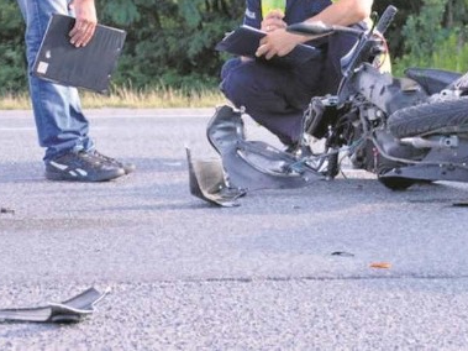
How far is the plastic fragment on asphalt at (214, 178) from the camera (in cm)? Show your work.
Endpoints: (187, 166), (245, 194)
True span: about 28.2 cm
Span in pixels = sqrt((245 - 187)^2 + (194 - 166)^2) = 64 px
Focal length: about 2280 px
Depth = focal length * true span / span in pixels = 2280 * 28.2 / 64 = 1004.6 cm
